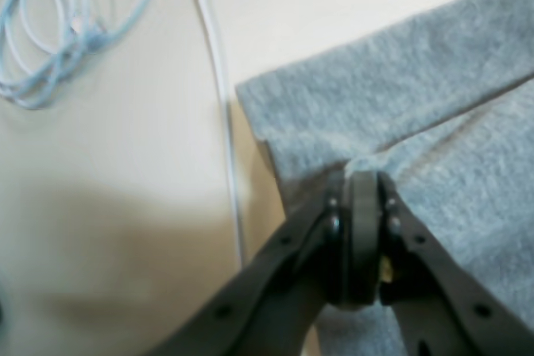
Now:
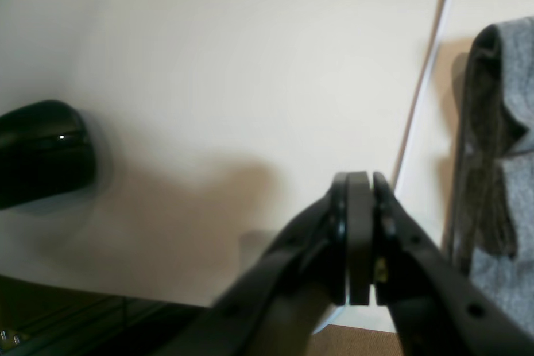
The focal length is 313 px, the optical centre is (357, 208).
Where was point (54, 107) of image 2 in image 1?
out of view
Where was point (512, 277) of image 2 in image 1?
hidden
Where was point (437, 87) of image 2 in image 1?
[235, 143]
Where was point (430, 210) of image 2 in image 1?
hidden
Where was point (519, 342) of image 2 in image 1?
on the gripper
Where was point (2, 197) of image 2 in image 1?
out of view
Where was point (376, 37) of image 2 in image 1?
[169, 113]
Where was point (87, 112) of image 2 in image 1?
out of view
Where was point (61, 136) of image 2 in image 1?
out of view
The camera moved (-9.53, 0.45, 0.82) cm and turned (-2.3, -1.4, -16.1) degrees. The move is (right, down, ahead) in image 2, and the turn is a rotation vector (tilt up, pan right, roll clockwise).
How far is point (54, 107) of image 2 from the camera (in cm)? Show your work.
Match in image 1: out of view, so can't triangulate
Estimated depth ≈ 20.1 cm
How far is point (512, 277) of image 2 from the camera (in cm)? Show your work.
Match in image 1: hidden, so can't triangulate
Estimated depth ≈ 16.7 cm
